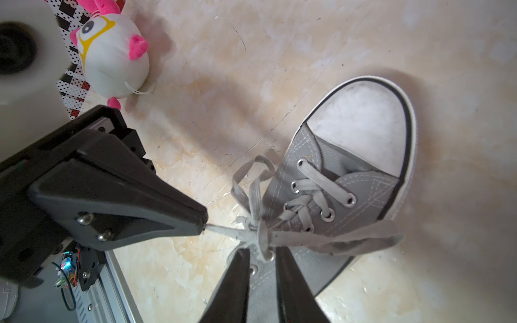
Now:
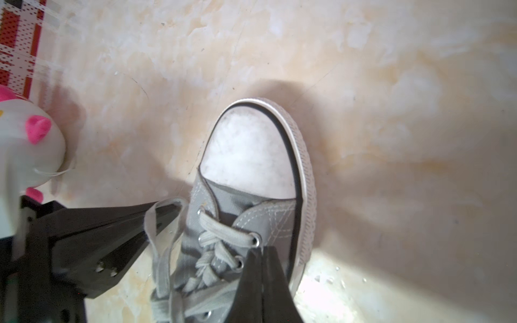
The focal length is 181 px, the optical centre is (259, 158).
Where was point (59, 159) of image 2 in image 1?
[142, 80]
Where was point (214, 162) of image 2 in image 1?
[330, 124]
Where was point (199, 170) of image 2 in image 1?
[307, 127]
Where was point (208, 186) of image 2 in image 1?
[317, 142]
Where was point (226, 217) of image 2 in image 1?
[326, 173]
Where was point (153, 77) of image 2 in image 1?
[255, 32]
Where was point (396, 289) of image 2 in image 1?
[459, 287]
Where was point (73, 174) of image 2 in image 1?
[150, 98]
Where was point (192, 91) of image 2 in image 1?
[296, 56]
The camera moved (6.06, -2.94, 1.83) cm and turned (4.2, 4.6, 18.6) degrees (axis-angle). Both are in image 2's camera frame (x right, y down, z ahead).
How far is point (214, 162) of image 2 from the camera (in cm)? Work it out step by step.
Same point in image 1: (330, 124)
Lens distortion: small
Without the rotation = (330, 124) rotated by (-4.2, -4.6, -18.6) degrees = (301, 120)
Disparity in x = 301 - 214 = 87 px
Pixels from centre = 301 - 259 = 42 px
Depth = (focal length · move right - pixels from centre · move ahead) / disparity = (181 · 6.06 - 42 · 1.83) / 87 = (1096.86 - 76.86) / 87 = 1020 / 87 = 11.7 cm
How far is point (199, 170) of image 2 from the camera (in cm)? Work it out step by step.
Same point in image 1: (307, 127)
Lens distortion: small
Without the rotation = (307, 127) rotated by (-4.2, -4.6, -18.6) degrees = (282, 130)
Disparity in x = 282 - 199 = 83 px
Pixels from centre = 282 - 259 = 23 px
Depth = (focal length · move right - pixels from centre · move ahead) / disparity = (181 · 6.06 - 23 · 1.83) / 83 = (1096.86 - 42.09) / 83 = 1054.77 / 83 = 12.7 cm
